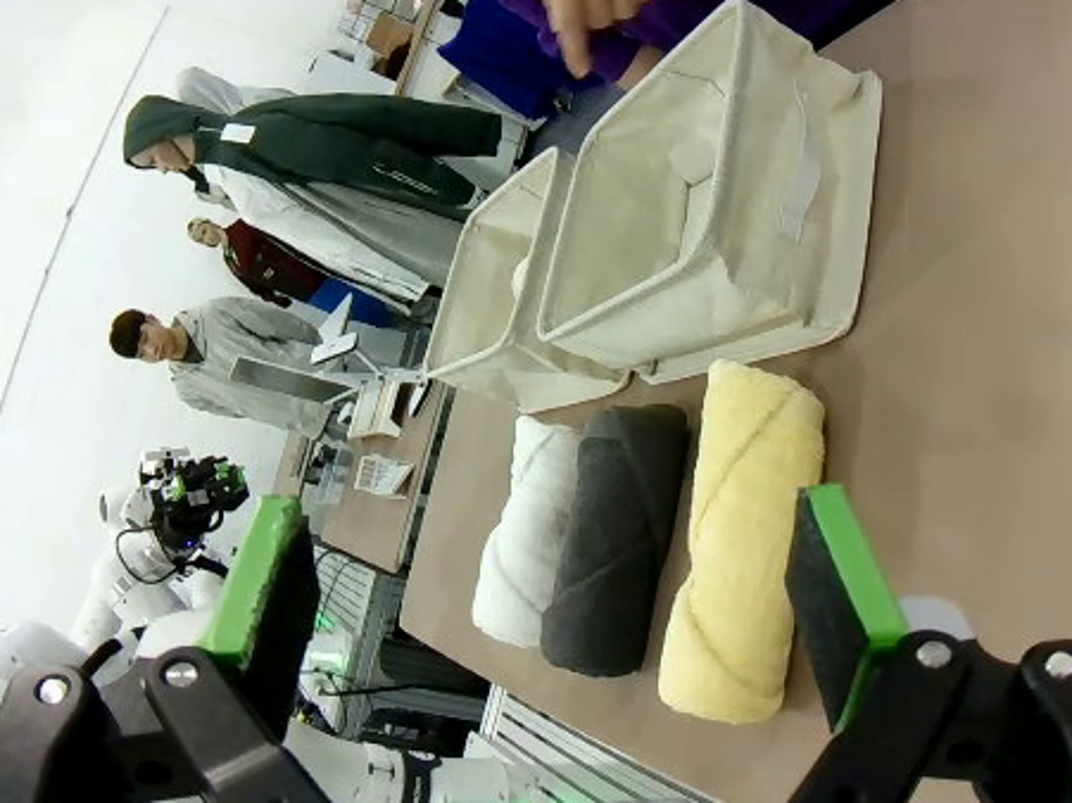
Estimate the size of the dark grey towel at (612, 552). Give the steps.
Physical span ≈ 21.1 cm
Edges: (586, 674), (643, 409)
Span in the image = √((643 − 586)² + (674 − 409)²) = 271 px
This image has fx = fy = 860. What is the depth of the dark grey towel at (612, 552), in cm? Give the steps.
Distance = focal length × physical span / span in the image = 860 × 21.1 / 271 = 67.0 cm
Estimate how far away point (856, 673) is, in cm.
10.0
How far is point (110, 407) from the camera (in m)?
4.919
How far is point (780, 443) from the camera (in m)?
0.506
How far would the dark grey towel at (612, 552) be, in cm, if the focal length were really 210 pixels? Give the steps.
Distance = focal length × physical span / span in the image = 210 × 21.1 / 271 = 16.4 cm
